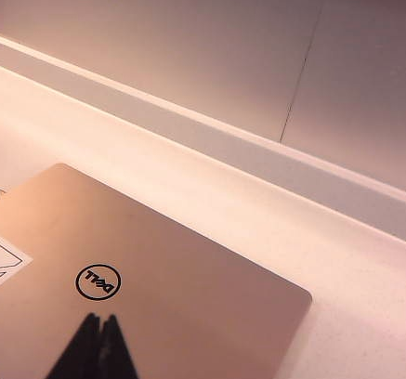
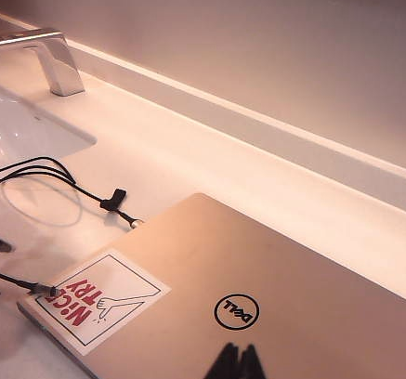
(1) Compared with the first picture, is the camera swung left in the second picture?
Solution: yes
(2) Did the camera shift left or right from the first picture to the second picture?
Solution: left
